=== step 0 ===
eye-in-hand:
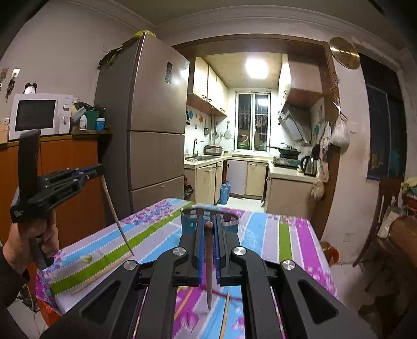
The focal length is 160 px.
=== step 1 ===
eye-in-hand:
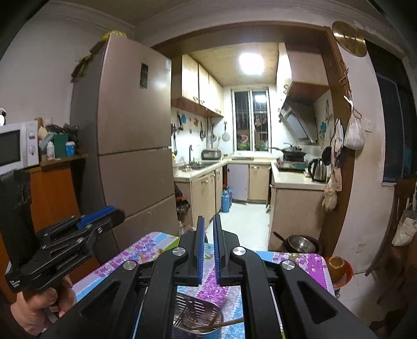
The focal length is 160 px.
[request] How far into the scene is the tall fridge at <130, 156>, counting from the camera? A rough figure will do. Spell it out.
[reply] seventy-eight centimetres
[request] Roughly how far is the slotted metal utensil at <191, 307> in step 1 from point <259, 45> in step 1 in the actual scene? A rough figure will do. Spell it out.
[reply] two hundred twenty-five centimetres
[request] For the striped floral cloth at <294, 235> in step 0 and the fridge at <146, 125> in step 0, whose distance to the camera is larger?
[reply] the fridge
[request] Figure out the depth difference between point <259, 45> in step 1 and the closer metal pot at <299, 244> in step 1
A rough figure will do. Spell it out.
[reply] nineteen centimetres
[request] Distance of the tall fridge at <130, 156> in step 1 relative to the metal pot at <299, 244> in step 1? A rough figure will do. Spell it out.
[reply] one hundred forty-seven centimetres
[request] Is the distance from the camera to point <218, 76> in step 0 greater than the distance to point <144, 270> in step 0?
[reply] yes
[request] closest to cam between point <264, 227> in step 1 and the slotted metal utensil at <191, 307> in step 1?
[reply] the slotted metal utensil at <191, 307> in step 1
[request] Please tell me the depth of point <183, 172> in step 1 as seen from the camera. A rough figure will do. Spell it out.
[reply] one hundred eighty-three centimetres
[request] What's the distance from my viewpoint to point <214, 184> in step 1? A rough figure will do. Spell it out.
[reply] two hundred twenty-five centimetres
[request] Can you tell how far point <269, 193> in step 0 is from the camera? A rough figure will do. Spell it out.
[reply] one hundred fifty-six centimetres
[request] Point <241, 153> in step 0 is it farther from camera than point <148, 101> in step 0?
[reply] yes
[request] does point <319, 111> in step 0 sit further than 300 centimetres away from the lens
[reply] no
